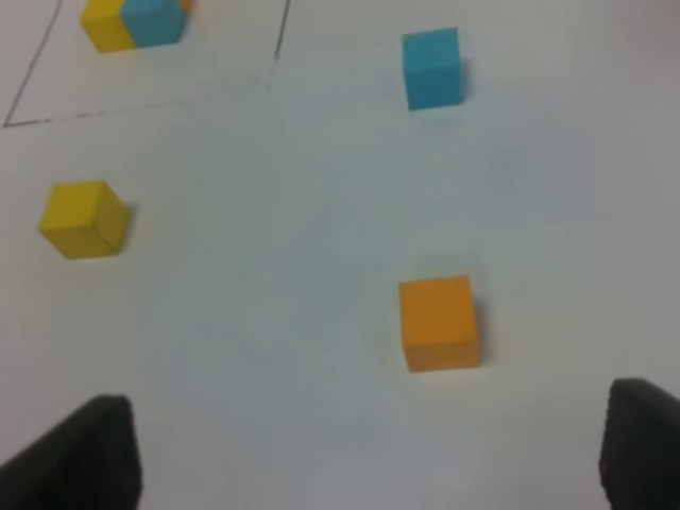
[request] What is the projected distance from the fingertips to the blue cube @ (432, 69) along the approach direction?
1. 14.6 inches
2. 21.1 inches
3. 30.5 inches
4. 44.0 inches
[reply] 1
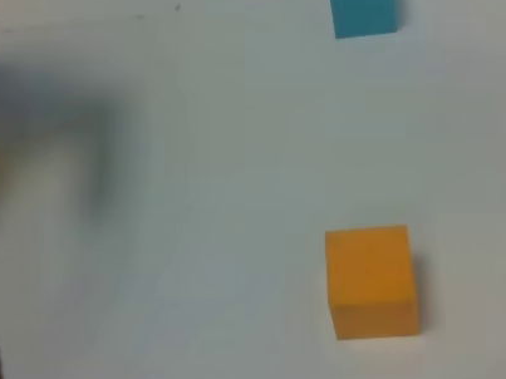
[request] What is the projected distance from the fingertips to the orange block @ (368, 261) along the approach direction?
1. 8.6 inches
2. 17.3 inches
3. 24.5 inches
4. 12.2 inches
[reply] 1
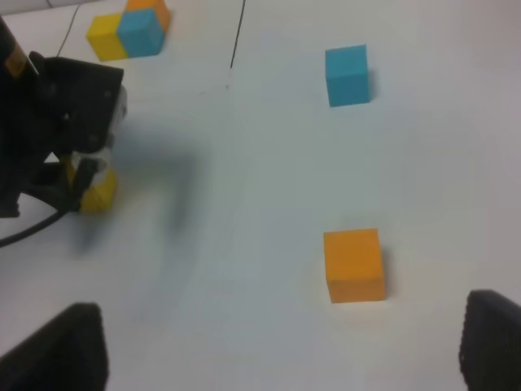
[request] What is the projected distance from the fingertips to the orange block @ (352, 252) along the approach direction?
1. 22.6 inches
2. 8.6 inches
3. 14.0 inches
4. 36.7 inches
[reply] 2
